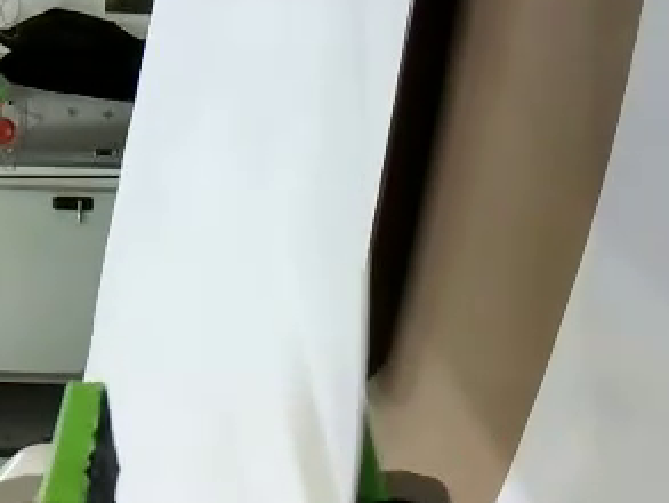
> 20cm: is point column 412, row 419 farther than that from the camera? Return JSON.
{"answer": true}
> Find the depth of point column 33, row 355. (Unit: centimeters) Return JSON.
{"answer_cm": 460.8}
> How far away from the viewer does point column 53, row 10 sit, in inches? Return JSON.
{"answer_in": 144.1}
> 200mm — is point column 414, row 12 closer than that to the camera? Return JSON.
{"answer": false}
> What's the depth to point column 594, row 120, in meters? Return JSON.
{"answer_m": 0.293}
